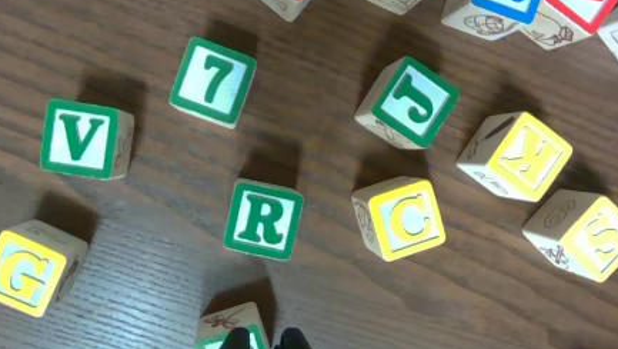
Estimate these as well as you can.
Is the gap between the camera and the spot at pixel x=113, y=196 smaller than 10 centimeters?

No

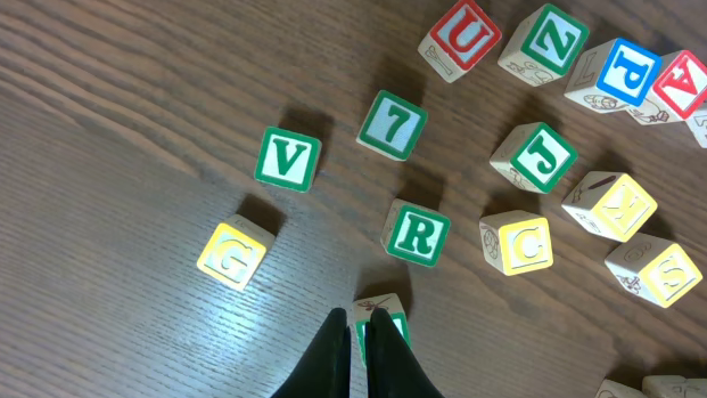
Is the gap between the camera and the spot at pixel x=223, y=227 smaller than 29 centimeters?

Yes

